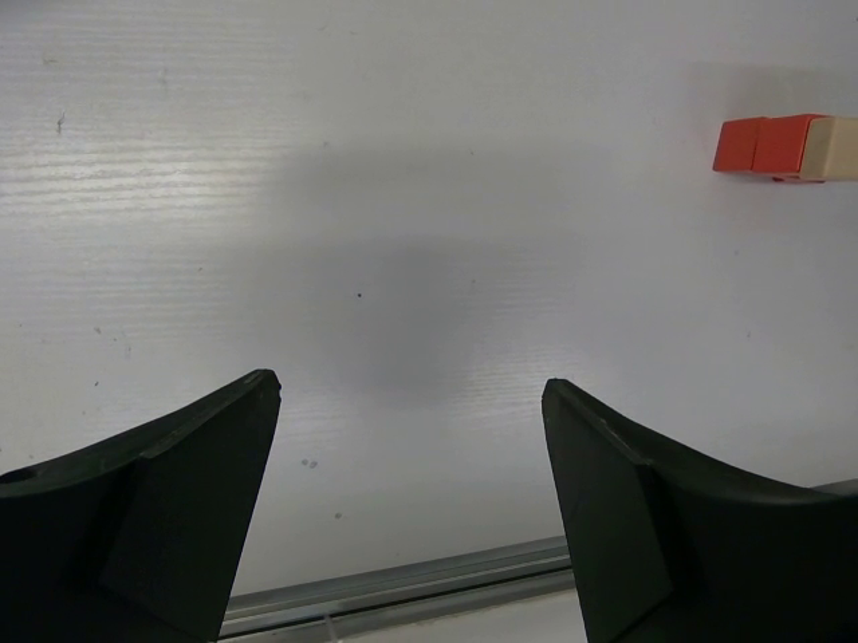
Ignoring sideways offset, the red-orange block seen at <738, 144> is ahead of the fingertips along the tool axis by 20.3cm.
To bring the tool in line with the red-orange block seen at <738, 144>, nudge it right.
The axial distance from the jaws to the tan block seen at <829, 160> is 15.1cm.
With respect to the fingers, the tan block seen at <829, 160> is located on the right.
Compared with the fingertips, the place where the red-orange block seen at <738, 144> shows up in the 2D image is higher.
